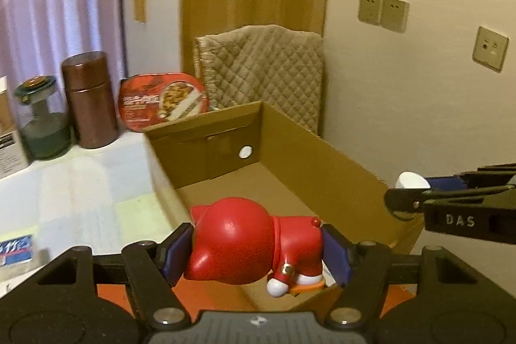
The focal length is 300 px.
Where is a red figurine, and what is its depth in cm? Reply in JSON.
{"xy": [240, 242], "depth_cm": 12.6}
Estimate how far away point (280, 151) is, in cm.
51.0
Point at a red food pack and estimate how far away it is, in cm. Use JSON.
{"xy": [149, 100], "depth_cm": 62.9}
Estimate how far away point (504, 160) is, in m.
0.569
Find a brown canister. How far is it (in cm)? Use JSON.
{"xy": [89, 94], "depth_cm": 53.7}
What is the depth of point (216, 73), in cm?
73.5
